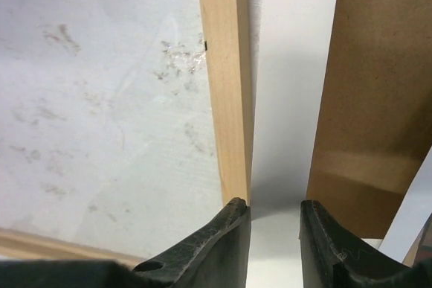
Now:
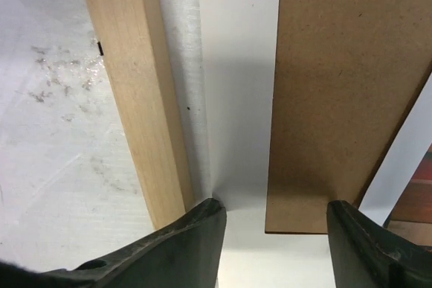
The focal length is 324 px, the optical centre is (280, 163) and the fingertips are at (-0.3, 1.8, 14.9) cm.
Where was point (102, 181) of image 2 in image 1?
[190, 142]
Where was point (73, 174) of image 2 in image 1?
[171, 134]
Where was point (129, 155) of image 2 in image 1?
[212, 125]
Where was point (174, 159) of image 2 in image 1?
[243, 131]
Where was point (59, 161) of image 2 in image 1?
[164, 124]
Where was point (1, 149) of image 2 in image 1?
[130, 110]
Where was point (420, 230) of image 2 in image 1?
out of view
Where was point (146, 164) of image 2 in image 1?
[223, 133]
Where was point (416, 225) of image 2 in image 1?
out of view
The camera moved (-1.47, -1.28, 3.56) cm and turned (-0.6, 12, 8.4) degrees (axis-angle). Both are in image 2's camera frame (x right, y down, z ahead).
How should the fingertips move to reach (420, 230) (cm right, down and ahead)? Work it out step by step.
Match in image 1: out of view, so can't triangulate
Estimated depth ≈ 16.9 cm
Right of the camera = (x - centre x) * depth / focal length = (420 - 280) * 16.9 / 324 = 7.3 cm
Down from the camera = (y - centre y) * depth / focal length = (230 - 163) * 16.9 / 324 = 3.5 cm
From the fingertips = (right, down, depth) - fingertips = (7.3, 3.5, 16.9) - (-0.3, 1.8, 14.9) = (7.6, 1.7, 2.0) cm
Would the fingertips close on that exact spot? no
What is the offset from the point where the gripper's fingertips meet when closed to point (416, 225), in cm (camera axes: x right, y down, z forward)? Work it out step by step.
Match in image 1: out of view, so can't triangulate
Estimated depth ≈ 16.7 cm
Right of the camera = (x - centre x) * depth / focal length = (416 - 280) * 16.7 / 324 = 7.0 cm
Down from the camera = (y - centre y) * depth / focal length = (225 - 163) * 16.7 / 324 = 3.2 cm
From the fingertips = (right, down, depth) - fingertips = (7.0, 3.2, 16.7) - (-0.3, 1.8, 14.9) = (7.3, 1.4, 1.8) cm
Would the fingertips close on that exact spot? no
